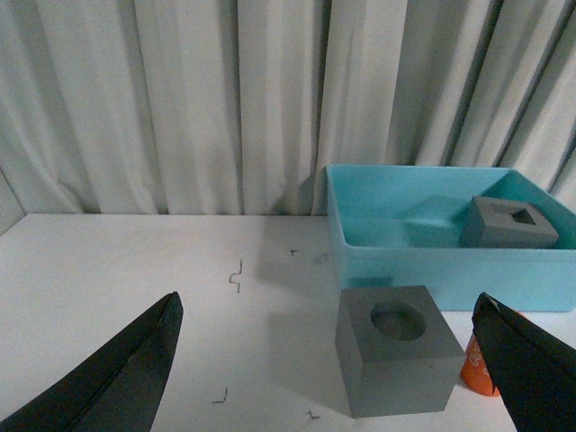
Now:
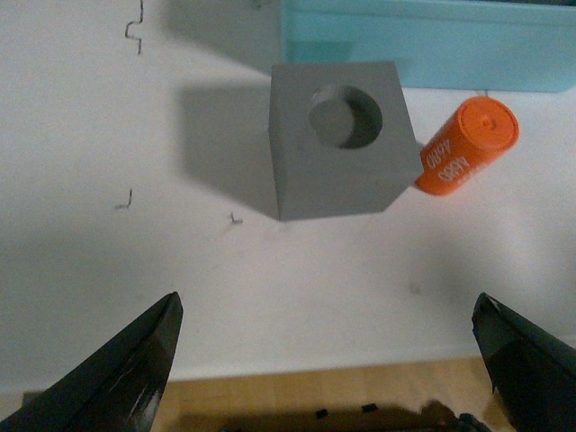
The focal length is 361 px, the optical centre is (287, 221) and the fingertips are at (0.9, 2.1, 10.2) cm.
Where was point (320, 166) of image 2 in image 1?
[386, 352]
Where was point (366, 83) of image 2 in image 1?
[408, 298]
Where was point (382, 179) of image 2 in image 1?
[436, 362]
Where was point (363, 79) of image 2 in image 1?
[405, 296]
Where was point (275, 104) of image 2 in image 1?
[345, 313]
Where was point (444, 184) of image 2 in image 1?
[489, 380]
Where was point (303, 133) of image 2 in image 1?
[369, 330]
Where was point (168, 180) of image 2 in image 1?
[257, 381]
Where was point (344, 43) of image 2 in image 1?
[386, 278]
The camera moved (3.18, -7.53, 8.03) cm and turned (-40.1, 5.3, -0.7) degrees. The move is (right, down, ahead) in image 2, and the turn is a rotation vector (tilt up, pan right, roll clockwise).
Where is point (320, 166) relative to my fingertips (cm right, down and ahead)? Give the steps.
In image 1: (386, 352)
Lens distortion: small
Corrected for the turn = (386, 352) rotated by (40.1, -5.3, 0.7) degrees = (350, 89)
Disparity in y = 89 − 166 = -77 px
Pixels from centre = 89 − 221 = -132 px
Depth = (focal length × move down − pixels from centre × move ahead) ÷ disparity = (361 × (-7.53) − (-132) × 8.03) ÷ (-77) = (-2718.33 − (-1059.96)) ÷ (-77) = -1658.37 ÷ (-77) = 21.5 cm
Right of the camera = (x − centre x) × depth ÷ focal length = (320 − 287) × 21.5 ÷ 361 = 2.0 cm
Down from the camera = (y − centre y) × depth ÷ focal length = (166 − 221) × 21.5 ÷ 361 = -3.3 cm
Offset = (right, down, depth) − fingertips = (2.0, -3.3, 21.5) − (0.9, 2.1, 10.2) = (1.1, -5.4, 11.3) cm
Between the fingers? no
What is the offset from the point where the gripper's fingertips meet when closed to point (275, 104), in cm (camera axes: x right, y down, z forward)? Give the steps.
In image 1: (345, 313)
Lens distortion: small
Corrected for the turn = (345, 313) rotated by (40.1, -5.3, 0.7) degrees = (313, 47)
Disparity in y = 47 − 104 = -57 px
Pixels from centre = 47 − 221 = -174 px
Depth = (focal length × move down − pixels from centre × move ahead) ÷ disparity = (361 × (-7.53) − (-174) × 8.03) ÷ (-57) = (-2718.33 − (-1397.22)) ÷ (-57) = -1321.11 ÷ (-57) = 23.2 cm
Right of the camera = (x − centre x) × depth ÷ focal length = (275 − 287) × 23.2 ÷ 361 = -0.8 cm
Down from the camera = (y − centre y) × depth ÷ focal length = (104 − 221) × 23.2 ÷ 361 = -7.5 cm
Offset = (right, down, depth) − fingertips = (-0.8, -7.5, 23.2) − (0.9, 2.1, 10.2) = (-1.7, -9.6, 13.0) cm
Between the fingers? no
